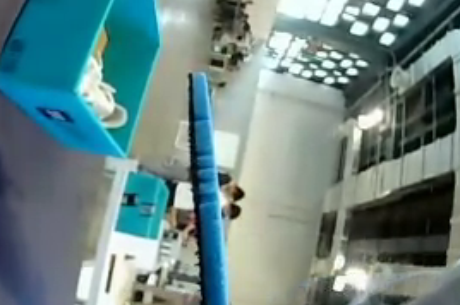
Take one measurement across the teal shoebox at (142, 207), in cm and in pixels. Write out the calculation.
True span ≈ 29.2 cm
Edges: (136, 236), (151, 174)
Apparent span = √((151 - 136)² + (236 - 174)²) = 64 px
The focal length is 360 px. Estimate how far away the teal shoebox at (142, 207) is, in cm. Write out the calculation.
Distance from the camera = focal length × true span / apparent span = 360 × 29.2 / 64 = 164.2 cm
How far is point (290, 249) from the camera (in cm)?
799.0
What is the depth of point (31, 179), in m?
0.60
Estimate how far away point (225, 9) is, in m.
7.71
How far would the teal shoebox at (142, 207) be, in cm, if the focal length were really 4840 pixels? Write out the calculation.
Distance from the camera = focal length × true span / apparent span = 4840 × 29.2 / 64 = 2208.2 cm
